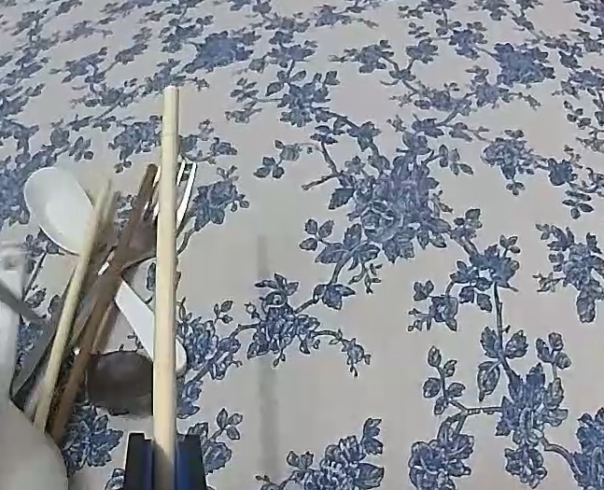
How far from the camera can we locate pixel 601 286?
0.851 ft

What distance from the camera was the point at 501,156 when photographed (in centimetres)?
32.5

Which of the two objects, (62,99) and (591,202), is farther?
(62,99)

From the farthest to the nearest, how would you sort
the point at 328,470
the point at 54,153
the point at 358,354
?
the point at 54,153 > the point at 358,354 > the point at 328,470

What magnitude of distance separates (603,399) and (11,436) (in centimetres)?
25.6

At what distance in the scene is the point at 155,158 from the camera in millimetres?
338

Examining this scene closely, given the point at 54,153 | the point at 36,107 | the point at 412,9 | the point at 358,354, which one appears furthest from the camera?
the point at 412,9

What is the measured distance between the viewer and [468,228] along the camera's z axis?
11.27 inches

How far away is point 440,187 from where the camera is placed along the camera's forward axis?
1.012 feet

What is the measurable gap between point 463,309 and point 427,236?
46 mm

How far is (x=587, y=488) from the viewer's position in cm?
19.2

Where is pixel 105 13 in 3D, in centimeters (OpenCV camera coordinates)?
(-17.9, -23.3, 51.1)

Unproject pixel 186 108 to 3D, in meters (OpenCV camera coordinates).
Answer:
(-0.074, -0.092, 0.372)

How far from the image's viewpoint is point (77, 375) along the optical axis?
22.5cm

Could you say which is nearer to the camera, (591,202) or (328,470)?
(328,470)

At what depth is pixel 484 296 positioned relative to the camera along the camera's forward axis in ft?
0.844

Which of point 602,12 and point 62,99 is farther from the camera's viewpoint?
point 602,12

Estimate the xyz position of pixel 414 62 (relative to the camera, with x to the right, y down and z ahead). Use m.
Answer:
(0.087, -0.133, 0.403)

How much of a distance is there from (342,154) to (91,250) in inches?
5.93

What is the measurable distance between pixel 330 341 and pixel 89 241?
0.430ft

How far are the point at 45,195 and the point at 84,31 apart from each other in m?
0.261

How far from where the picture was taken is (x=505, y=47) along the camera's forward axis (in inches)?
16.56

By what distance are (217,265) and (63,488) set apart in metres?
0.127
